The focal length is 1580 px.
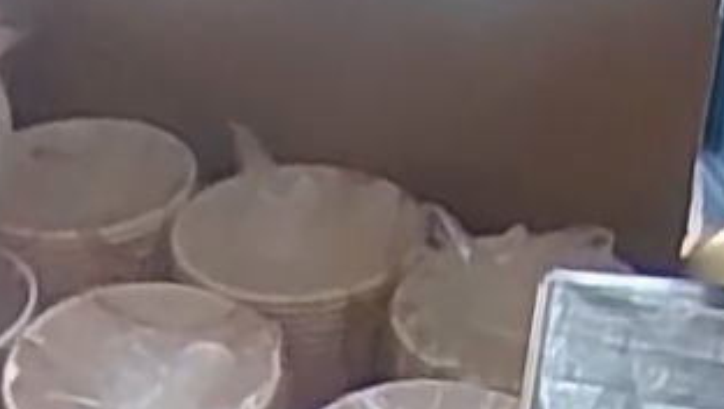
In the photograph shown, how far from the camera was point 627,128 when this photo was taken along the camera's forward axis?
1.309m

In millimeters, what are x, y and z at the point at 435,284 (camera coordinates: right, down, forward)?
(45, 50, 976)

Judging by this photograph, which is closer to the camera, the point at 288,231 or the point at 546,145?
the point at 288,231

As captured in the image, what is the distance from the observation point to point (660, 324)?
637mm

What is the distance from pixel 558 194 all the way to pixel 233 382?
64.4cm

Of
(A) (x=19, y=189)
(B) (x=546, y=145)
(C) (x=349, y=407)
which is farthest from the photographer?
(B) (x=546, y=145)

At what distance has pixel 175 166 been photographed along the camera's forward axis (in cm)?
107.5

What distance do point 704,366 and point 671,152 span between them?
725 millimetres

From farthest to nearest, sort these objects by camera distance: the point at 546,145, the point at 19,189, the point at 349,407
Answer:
the point at 546,145 > the point at 19,189 > the point at 349,407

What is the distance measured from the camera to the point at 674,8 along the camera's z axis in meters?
1.096

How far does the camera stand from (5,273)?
3.227 ft

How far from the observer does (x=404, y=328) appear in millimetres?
951

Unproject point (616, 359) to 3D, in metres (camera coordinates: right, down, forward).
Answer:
(0.099, 0.061, 0.619)

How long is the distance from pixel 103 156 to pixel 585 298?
0.499 meters

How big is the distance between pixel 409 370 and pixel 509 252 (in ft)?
0.358

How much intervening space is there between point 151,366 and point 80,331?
67 millimetres

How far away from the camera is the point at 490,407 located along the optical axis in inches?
35.38

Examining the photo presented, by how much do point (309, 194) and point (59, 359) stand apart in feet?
0.648

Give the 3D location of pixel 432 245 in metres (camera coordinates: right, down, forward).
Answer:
(0.043, 0.025, 0.967)

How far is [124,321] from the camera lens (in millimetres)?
963

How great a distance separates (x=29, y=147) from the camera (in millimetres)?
1029

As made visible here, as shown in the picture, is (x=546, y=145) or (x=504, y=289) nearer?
(x=504, y=289)
